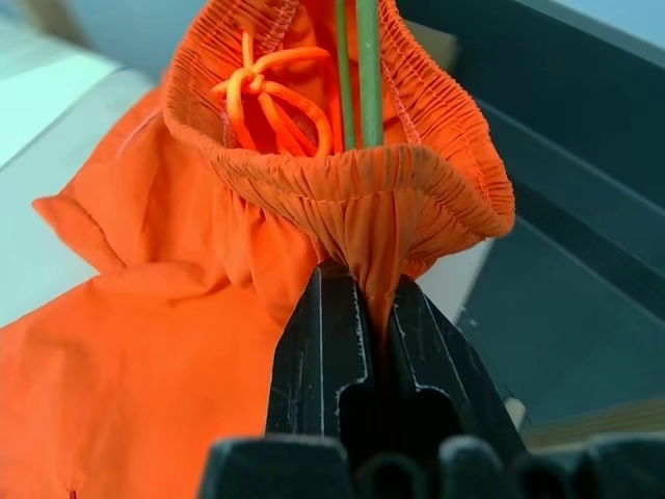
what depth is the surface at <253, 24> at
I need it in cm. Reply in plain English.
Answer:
The surface at <253, 24> sits 14.1cm from the camera.
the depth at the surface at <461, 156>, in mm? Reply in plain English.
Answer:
From the lens, the surface at <461, 156> is about 124mm away.
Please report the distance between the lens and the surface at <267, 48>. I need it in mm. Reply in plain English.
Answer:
The surface at <267, 48> has a depth from the camera of 145mm.
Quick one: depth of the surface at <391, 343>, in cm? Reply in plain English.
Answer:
Along the camera's viewing axis, the surface at <391, 343> is 6.7cm out.
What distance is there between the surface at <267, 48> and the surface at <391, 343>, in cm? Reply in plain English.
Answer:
The actual distance between the surface at <267, 48> and the surface at <391, 343> is close to 12.1cm.
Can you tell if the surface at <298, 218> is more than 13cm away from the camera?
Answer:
no
